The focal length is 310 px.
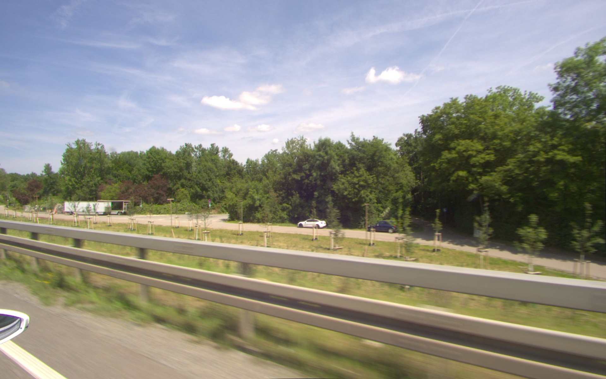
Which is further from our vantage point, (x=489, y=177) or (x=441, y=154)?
(x=441, y=154)

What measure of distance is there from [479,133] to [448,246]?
45.0 feet

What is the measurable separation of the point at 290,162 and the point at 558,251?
3869 cm

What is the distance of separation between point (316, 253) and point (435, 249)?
1307 cm

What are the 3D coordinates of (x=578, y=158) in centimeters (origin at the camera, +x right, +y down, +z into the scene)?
(2388, -311, 2693)

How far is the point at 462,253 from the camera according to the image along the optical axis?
103 ft

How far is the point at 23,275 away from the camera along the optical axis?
5948mm

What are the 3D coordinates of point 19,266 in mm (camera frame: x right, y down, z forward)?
(-5912, 1426, 6447)

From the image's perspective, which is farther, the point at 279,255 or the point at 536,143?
the point at 536,143

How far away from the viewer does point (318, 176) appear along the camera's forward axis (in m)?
49.4

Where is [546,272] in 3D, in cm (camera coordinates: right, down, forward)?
(1981, 606, 2523)

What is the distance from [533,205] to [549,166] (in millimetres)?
3941

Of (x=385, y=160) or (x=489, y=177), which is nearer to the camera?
(x=489, y=177)

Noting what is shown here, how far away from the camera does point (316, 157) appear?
4889cm

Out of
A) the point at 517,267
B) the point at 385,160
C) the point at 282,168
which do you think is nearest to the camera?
the point at 517,267

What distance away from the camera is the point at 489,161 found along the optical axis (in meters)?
37.2

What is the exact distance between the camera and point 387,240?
127 ft

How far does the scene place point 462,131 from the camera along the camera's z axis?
37.5m

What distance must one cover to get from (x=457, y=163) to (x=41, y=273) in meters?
38.0

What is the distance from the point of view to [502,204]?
34389 mm

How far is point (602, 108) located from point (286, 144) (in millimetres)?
56354

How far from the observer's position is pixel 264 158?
6664 centimetres

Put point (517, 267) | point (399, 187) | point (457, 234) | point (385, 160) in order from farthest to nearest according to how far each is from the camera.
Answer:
point (385, 160), point (399, 187), point (457, 234), point (517, 267)
